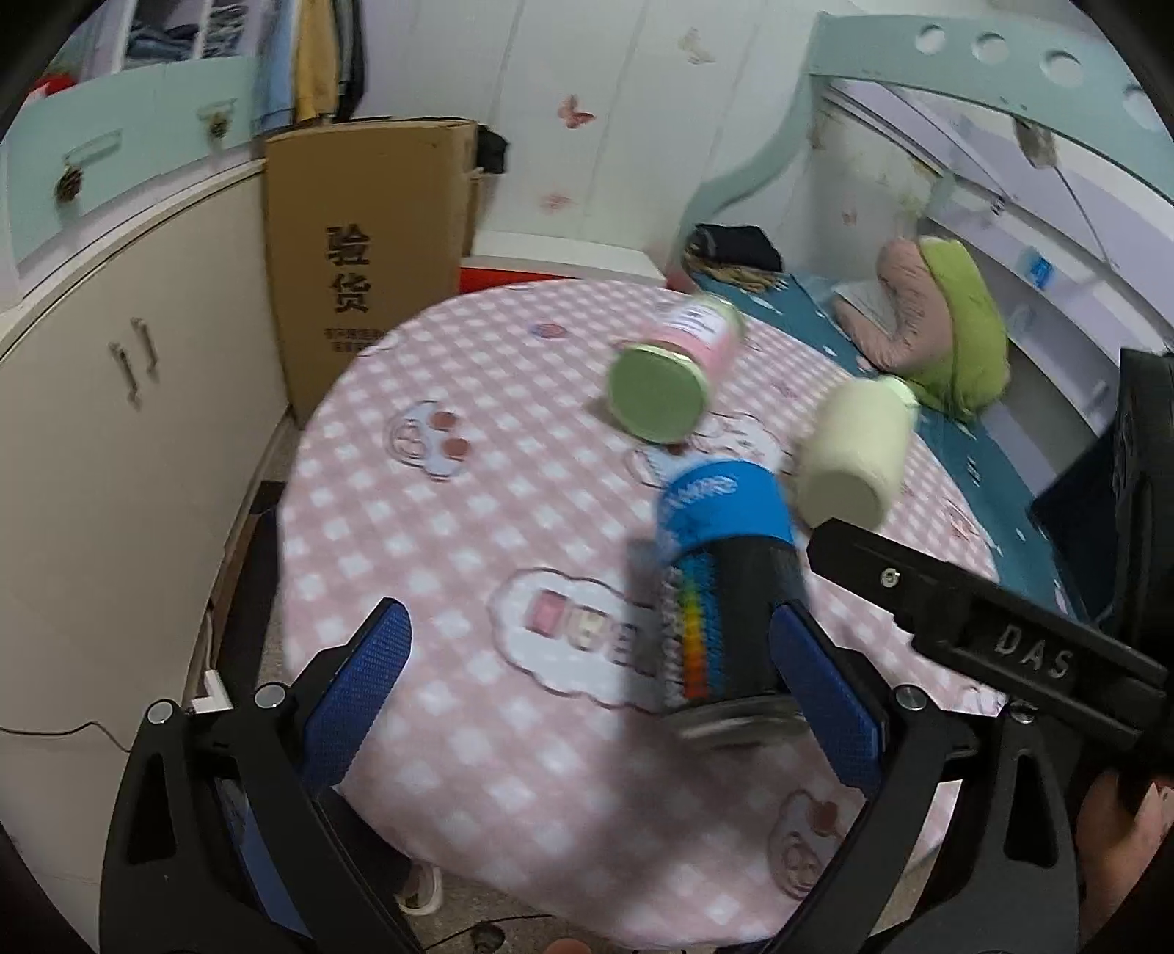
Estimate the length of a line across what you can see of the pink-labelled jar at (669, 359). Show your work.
Real size ≈ 5.2 cm
Endpoints: (640, 340), (713, 389)
Size in the image = √((713 - 640)² + (389 - 340)²) = 88 px
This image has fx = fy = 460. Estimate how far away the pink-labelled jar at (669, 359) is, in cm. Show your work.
Depth = focal length · real size / size in the image = 460 · 5.2 / 88 = 27.2 cm
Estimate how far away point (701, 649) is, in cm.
14.1
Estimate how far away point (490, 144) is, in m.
1.086
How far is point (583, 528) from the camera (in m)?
0.234
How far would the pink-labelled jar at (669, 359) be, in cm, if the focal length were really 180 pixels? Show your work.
Depth = focal length · real size / size in the image = 180 · 5.2 / 88 = 10.6 cm
